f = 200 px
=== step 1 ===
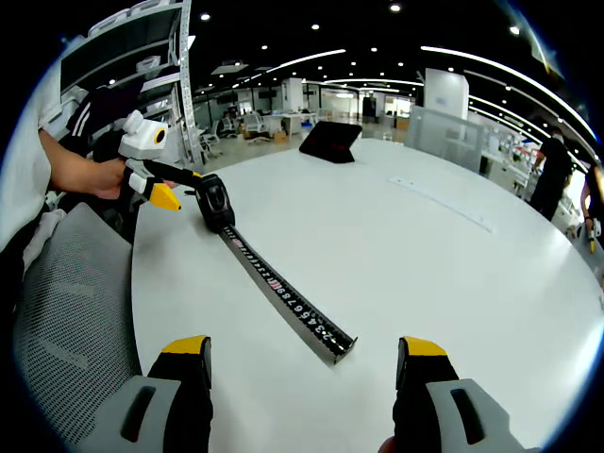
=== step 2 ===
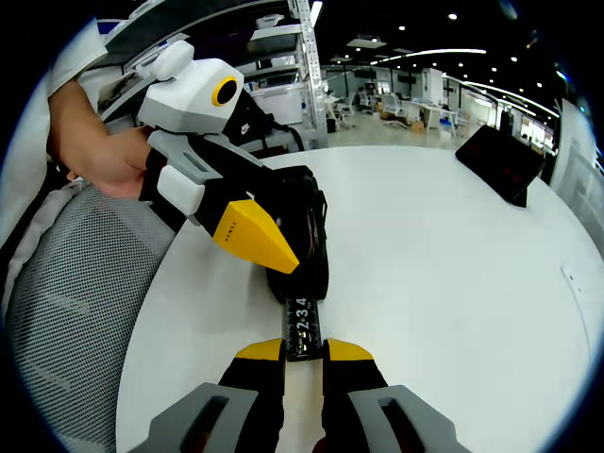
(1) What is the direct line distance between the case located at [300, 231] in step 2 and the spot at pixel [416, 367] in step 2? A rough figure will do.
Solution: Roughly 5in in a straight line.
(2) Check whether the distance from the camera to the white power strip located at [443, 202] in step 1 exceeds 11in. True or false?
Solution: true
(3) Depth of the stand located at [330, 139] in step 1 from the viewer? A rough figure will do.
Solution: It's roughly 24in from the lens.
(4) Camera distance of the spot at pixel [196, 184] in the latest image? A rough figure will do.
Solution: It's about 3in away.
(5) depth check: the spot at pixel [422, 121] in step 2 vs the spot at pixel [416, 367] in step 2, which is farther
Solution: I'd go with the spot at pixel [422, 121] in step 2.
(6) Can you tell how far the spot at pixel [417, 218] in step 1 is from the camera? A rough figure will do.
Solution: Depth: 13in.
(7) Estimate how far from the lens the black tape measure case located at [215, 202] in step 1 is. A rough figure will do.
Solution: About 11in.
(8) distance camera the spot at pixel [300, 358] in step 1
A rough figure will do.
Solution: The spot at pixel [300, 358] in step 1 sits about 6in away.
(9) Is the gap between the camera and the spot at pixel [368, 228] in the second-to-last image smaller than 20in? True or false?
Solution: true
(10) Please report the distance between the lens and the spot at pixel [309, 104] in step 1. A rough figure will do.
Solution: The camera is 193in from the spot at pixel [309, 104] in step 1.
